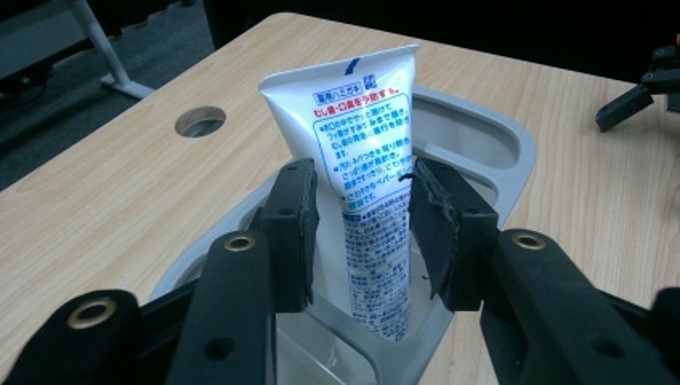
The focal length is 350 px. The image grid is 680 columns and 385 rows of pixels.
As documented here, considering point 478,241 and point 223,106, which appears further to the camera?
point 223,106

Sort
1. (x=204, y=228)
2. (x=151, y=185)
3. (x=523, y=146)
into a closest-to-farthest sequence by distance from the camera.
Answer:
1. (x=523, y=146)
2. (x=204, y=228)
3. (x=151, y=185)

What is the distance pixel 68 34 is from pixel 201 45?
59.8 centimetres

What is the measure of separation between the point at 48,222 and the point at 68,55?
199.7 centimetres

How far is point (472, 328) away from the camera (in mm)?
202

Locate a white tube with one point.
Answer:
(372,172)

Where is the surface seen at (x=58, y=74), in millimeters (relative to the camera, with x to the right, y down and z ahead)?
(-1369, -575, 1678)

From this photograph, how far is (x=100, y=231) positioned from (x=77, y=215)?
30mm

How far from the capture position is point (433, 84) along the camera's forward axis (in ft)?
1.219

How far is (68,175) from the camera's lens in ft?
0.979

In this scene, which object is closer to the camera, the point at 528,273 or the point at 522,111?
the point at 528,273

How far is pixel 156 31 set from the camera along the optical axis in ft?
6.416

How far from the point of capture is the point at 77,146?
324 millimetres

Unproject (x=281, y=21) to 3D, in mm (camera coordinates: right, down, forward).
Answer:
(-82, -240, 486)

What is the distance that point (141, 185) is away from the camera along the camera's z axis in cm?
28.8

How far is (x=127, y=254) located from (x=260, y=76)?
0.238 metres

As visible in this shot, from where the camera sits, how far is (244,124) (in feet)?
1.107

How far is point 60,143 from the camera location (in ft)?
4.398
